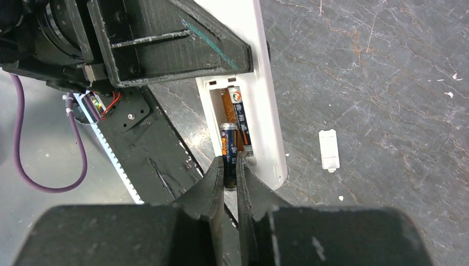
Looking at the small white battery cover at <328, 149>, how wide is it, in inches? 1.0 inches
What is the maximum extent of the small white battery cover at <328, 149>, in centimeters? 6.1 centimeters
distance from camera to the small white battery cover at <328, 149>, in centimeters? 35.1 centimeters
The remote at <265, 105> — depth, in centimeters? 13.6 centimeters
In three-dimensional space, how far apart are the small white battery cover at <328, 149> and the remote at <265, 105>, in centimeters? 25.0 centimeters
